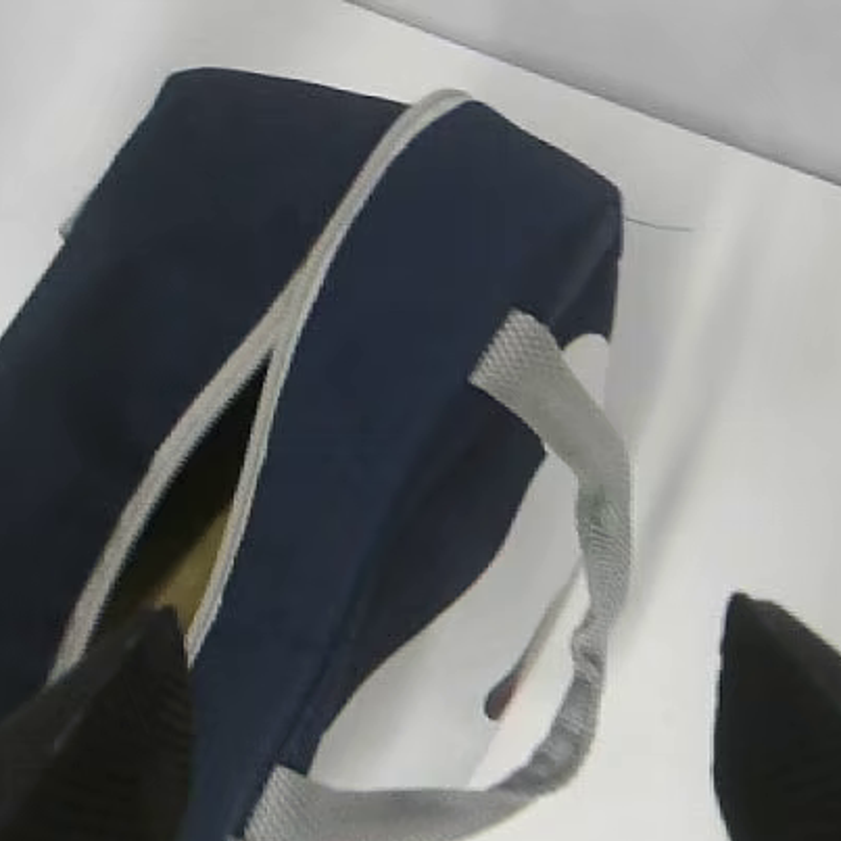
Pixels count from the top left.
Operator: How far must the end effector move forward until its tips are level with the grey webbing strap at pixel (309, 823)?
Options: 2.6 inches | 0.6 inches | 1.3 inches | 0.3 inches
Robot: 2.6 inches
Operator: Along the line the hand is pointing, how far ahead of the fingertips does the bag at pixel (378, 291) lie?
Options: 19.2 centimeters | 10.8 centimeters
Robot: 10.8 centimeters
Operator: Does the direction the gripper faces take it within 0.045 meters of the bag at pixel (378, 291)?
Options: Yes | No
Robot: Yes
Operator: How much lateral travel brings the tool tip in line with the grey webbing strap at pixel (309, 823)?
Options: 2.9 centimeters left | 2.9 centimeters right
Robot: 2.9 centimeters left
